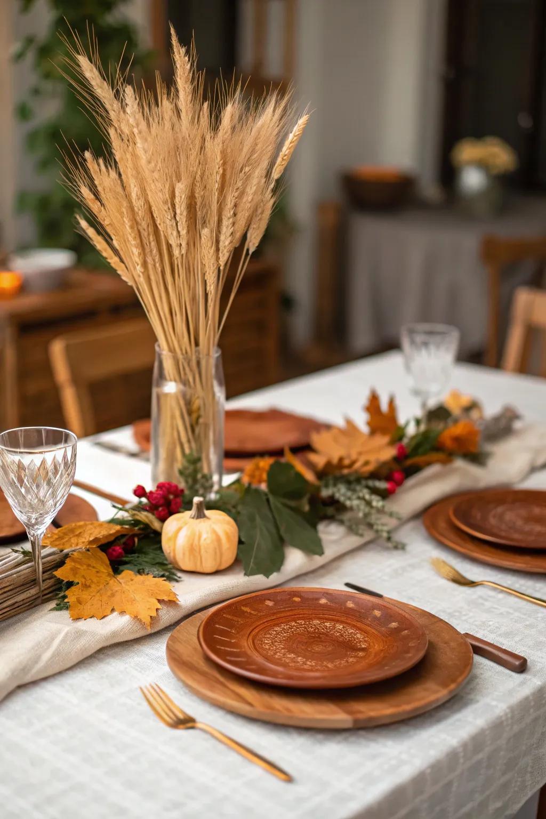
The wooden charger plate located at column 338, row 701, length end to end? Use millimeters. about 280 mm
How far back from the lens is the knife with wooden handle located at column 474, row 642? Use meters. about 1.624 m
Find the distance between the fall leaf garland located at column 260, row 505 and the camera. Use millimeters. about 1855 mm
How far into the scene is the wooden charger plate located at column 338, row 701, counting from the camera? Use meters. about 1.489 m
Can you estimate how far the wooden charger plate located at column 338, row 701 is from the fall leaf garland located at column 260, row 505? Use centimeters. about 41.1 cm
